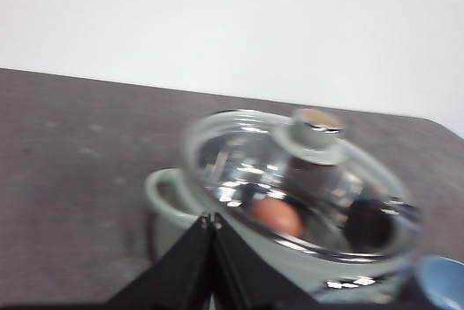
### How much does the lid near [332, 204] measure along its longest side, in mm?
Around 231 mm, longest side.

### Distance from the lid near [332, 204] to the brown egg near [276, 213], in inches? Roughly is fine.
Close to 4 in.

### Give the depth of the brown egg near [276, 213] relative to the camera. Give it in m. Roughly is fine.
0.41 m or so.

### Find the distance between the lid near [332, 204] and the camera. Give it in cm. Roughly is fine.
Depth: 47 cm.

